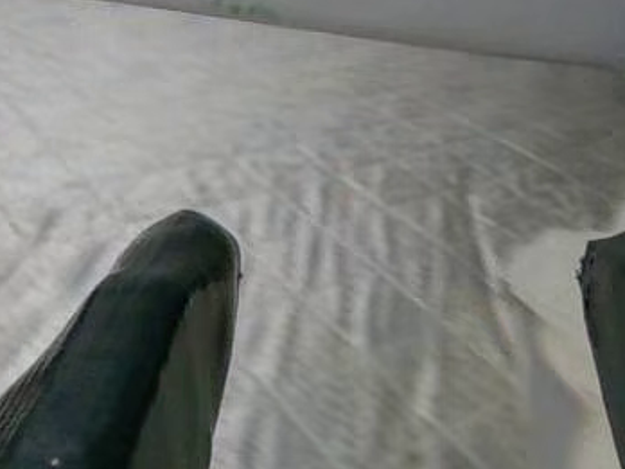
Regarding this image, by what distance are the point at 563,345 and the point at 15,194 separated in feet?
1.997

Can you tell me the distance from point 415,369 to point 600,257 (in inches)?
22.11

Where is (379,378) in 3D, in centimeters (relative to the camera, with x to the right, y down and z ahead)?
(5.9, 12.5, 63.4)

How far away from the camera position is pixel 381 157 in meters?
0.967

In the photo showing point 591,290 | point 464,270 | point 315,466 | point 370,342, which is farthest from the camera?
point 464,270

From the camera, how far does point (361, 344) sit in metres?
0.669

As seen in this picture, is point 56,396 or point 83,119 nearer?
point 56,396

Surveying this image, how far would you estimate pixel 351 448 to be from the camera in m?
0.570

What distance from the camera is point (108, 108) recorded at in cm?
102.8

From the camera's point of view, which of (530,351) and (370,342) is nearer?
(530,351)

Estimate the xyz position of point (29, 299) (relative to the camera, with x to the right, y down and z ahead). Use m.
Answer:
(-0.258, 0.059, 0.685)

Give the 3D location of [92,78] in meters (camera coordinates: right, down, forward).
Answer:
(-0.330, -0.235, 1.112)

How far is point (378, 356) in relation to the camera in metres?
0.657

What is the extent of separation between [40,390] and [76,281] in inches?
26.69

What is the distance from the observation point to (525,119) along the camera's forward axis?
43.61 inches

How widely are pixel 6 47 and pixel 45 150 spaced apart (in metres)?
0.369

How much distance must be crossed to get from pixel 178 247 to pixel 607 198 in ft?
3.035

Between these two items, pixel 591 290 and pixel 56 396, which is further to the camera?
pixel 591 290

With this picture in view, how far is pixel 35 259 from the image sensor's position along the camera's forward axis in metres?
0.736

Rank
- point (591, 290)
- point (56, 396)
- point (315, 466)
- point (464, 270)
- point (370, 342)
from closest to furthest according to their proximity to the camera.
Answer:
point (56, 396) < point (591, 290) < point (315, 466) < point (370, 342) < point (464, 270)

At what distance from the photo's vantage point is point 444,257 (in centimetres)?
79.1

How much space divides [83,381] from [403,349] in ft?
2.028

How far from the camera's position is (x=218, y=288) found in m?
0.089
